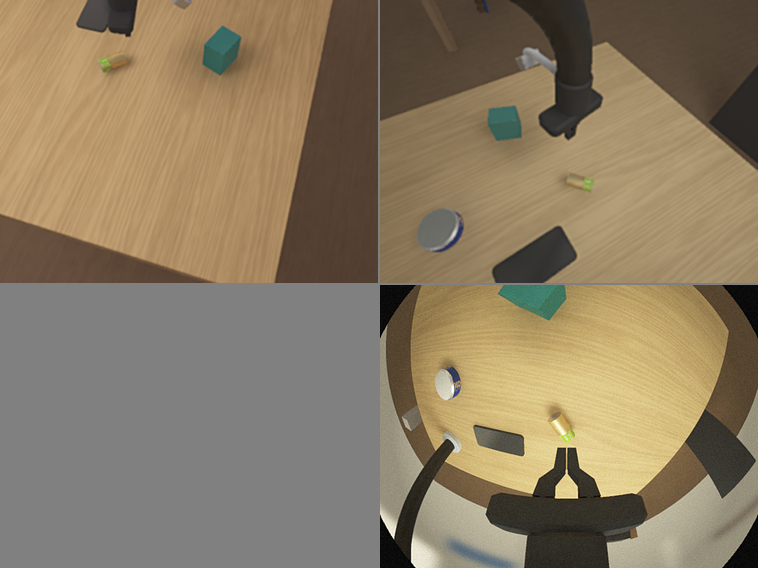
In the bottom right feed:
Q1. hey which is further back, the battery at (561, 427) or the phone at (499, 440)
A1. Between the battery at (561, 427) and the phone at (499, 440), the object deeper in the scene is the phone.

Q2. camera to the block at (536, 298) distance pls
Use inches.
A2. The block at (536, 298) is at a depth of 3.9 in.

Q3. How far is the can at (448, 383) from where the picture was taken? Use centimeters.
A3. The distance from the camera to the can at (448, 383) is 19.6 cm.

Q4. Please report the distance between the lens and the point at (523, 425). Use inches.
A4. The distance between the lens and the point at (523, 425) is 11.7 in.

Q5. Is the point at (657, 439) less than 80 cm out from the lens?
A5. Yes

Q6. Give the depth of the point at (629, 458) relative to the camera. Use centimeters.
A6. The depth of the point at (629, 458) is 35.5 cm.

